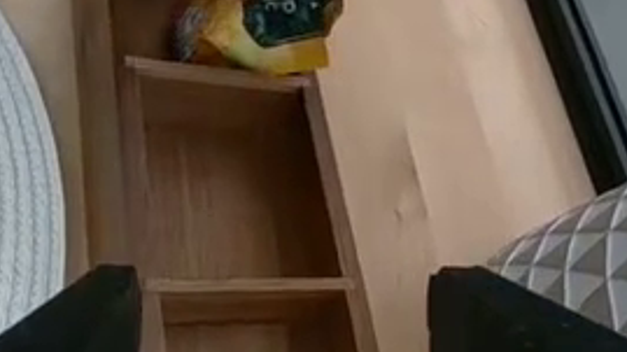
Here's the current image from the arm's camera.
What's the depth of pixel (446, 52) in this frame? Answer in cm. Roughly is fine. The distance between the lens and pixel (446, 52) is 40 cm.
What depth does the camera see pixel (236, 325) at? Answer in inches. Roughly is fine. In this image, the depth of pixel (236, 325) is roughly 10 in.
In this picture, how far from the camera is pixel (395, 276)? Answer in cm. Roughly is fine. Pixel (395, 276) lies at roughly 32 cm from the camera.
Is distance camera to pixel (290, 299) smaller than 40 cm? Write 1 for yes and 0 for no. 1
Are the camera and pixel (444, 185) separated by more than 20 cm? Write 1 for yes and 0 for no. 1
